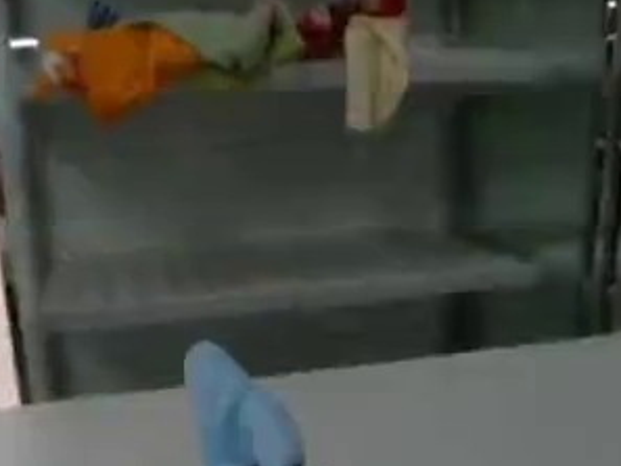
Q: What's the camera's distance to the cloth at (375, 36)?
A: 109.2 centimeters
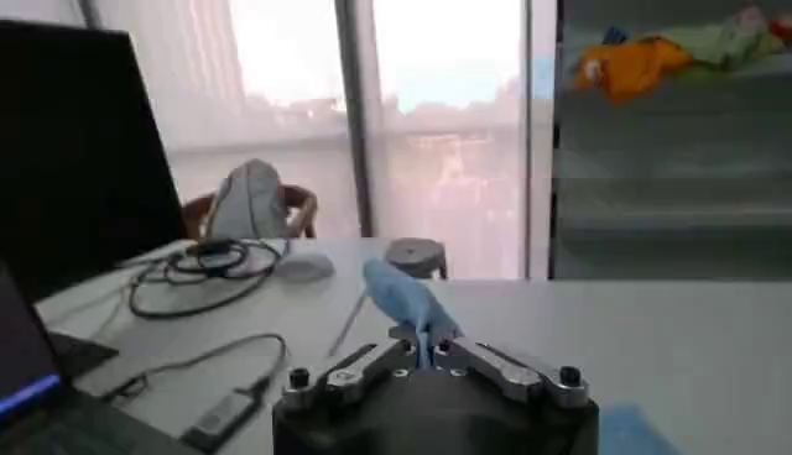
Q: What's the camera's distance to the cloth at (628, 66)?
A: 95.5 centimeters
